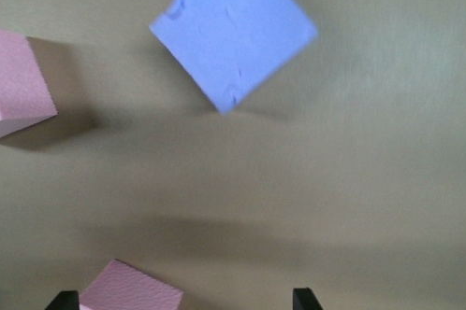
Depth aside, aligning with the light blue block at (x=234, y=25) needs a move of 2.3cm right and 12.5cm up.
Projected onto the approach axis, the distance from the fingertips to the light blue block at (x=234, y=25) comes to 2.9cm.
